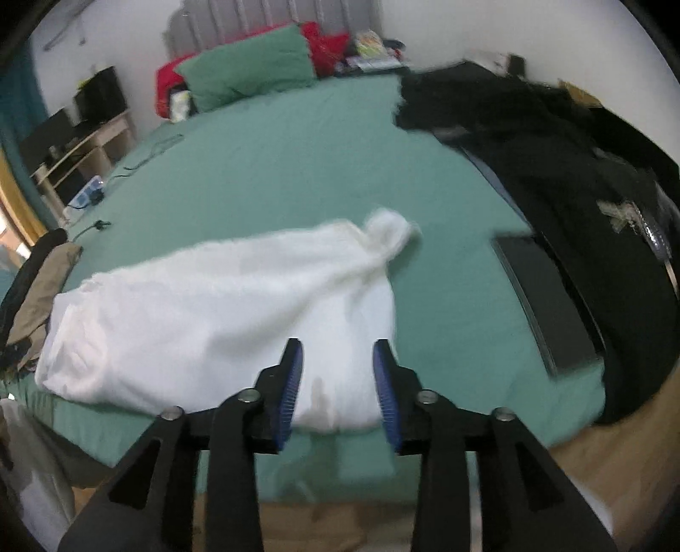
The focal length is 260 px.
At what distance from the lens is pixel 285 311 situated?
0.658 ft

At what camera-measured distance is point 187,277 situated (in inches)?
9.15

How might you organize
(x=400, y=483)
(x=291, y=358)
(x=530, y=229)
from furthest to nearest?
1. (x=530, y=229)
2. (x=400, y=483)
3. (x=291, y=358)

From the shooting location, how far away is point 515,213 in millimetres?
263

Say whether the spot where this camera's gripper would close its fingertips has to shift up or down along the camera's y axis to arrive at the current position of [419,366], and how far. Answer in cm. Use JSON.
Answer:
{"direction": "down", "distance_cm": 2.5}

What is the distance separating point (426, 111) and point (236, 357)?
0.501 metres

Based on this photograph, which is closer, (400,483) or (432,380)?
(400,483)

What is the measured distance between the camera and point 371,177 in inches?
13.27

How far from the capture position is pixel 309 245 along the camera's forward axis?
0.240m

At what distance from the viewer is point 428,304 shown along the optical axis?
0.208m

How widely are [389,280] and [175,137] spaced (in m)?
1.044

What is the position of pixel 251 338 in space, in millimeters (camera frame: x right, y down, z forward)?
(-65, 43, 189)

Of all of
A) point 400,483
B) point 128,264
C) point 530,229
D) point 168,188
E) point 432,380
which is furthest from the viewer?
point 168,188

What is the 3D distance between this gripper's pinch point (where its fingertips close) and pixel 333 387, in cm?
4.9

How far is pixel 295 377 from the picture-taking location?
0.097 meters

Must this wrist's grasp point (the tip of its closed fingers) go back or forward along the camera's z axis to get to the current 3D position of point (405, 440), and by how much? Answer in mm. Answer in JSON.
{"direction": "back", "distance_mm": 67}

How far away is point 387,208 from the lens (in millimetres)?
289

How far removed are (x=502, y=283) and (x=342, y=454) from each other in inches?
7.72

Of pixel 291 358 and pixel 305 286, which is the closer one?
pixel 291 358

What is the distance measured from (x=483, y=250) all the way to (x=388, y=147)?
0.839ft

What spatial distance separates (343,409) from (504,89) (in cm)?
48.8

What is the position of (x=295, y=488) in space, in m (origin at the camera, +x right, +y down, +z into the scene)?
(-0.028, 0.137, 0.133)

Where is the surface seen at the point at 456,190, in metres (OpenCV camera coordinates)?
(0.154, -0.119, 0.300)

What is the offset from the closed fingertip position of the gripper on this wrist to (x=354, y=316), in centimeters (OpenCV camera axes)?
(1.1, -1.0, 6.8)

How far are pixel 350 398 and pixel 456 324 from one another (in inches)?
4.00

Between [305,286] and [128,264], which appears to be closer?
[305,286]

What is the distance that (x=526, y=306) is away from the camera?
7.36 inches
